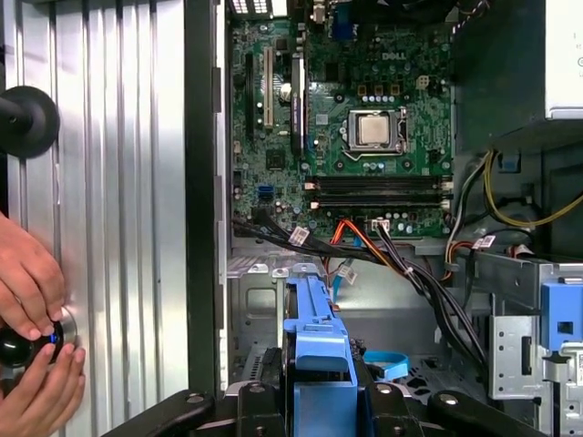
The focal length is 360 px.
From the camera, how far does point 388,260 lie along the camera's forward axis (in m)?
0.348

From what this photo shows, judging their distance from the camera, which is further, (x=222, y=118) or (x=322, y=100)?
(x=322, y=100)

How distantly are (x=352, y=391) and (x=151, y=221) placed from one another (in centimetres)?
36.2

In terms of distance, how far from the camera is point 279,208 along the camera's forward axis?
392 mm

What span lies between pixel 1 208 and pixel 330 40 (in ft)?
1.448

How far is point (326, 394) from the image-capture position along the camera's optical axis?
11.9cm

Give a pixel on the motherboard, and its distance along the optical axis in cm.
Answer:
[364,119], 39.5 cm

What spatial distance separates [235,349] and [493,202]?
324 mm

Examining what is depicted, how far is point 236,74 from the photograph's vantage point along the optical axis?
0.399m

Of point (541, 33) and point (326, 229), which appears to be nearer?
point (541, 33)

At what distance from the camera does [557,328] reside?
248 millimetres

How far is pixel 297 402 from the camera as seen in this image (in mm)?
119

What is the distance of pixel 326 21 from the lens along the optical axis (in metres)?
0.396

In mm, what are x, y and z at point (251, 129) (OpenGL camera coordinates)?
(-44, 102, -397)

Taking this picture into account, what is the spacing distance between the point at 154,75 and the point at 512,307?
43.8 centimetres

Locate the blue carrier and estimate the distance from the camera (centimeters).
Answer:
(314, 341), 12.7 centimeters

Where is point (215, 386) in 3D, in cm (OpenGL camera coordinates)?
(-5.3, -11.5, -25.1)

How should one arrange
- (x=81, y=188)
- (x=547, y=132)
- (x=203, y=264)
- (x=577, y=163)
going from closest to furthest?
(x=203, y=264) → (x=547, y=132) → (x=577, y=163) → (x=81, y=188)

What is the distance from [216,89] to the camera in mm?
250
